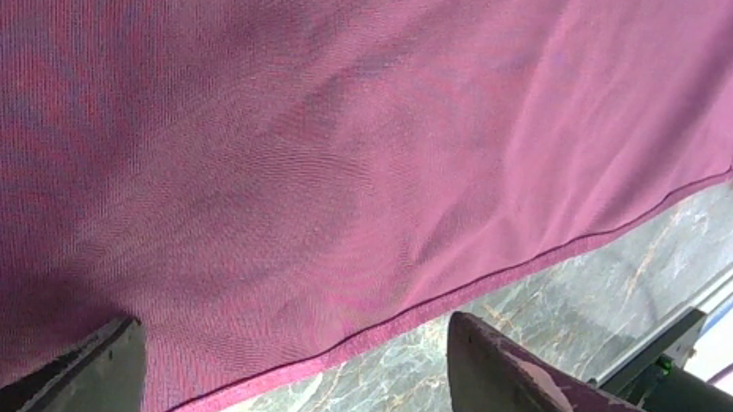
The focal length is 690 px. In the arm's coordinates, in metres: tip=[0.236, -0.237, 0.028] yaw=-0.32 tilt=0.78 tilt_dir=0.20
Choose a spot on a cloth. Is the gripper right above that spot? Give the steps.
Cloth: pixel (247, 101)
Going straight down, the gripper lands at: (224, 284)
Offset right in the image ~ 0.009 m
Offset up in the image ~ 0.044 m
Image right, in the arm's axes = (cos(yaw), sin(yaw)) = (cos(-0.32), sin(-0.32)) = (0.949, -0.315)
Image up, in the arm's axes = (-sin(yaw), cos(yaw)) = (0.315, 0.949)
Move = offset right * image right + offset up * image up = 0.009 * (0.949, -0.315) + 0.044 * (0.315, 0.949) = (0.022, 0.039) m
Target = tip + move = (0.236, -0.237) + (0.022, 0.039) = (0.258, -0.198) m
Distance to move = sqrt(0.022**2 + 0.039**2) = 0.045 m
Lined up (within 0.02 m)? 0.045 >= 0.02, so no
